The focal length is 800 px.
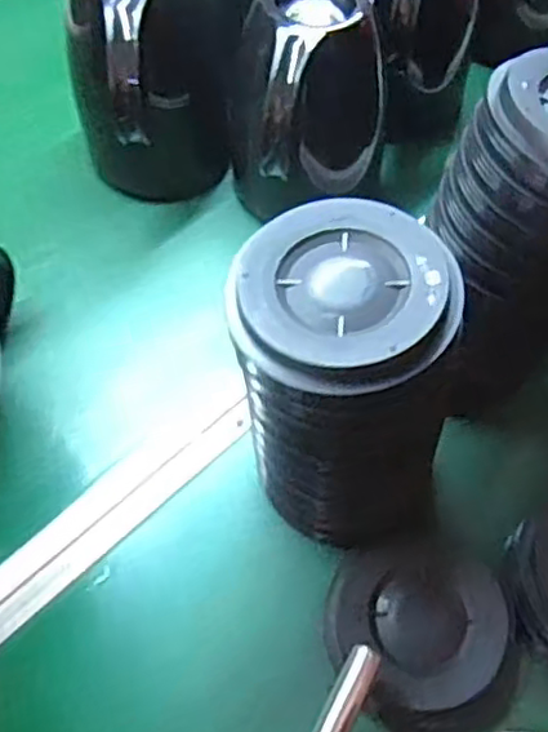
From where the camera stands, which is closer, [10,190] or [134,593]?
[134,593]

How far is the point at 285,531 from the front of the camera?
0.576 metres

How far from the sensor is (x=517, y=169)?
44.8 cm

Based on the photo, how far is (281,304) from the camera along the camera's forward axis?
1.341ft

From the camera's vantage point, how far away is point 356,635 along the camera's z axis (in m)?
0.518

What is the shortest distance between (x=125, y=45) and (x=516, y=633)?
1.533 feet

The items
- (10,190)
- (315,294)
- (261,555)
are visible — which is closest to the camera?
(315,294)

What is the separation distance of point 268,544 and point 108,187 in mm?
343

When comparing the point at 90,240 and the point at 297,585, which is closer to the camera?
the point at 297,585

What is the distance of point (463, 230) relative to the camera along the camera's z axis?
494mm

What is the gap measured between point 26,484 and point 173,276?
20.1 cm

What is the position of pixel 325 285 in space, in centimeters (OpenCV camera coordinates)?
(2.7, -4.2, 41.4)

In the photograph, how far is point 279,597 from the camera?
0.560 meters

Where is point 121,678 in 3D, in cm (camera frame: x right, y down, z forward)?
(-9.6, 19.8, 53.7)

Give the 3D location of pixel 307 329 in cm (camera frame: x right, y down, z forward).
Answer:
(1.7, -1.8, 39.9)

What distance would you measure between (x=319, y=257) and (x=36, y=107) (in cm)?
65.5

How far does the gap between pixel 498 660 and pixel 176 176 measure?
45.3 centimetres

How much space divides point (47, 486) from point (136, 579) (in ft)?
0.381

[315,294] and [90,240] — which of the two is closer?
[315,294]

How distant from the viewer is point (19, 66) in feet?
3.017

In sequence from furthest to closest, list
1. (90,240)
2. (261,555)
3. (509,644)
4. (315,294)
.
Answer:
(90,240)
(261,555)
(509,644)
(315,294)

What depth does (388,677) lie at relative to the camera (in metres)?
0.504

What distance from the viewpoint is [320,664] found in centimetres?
54.8
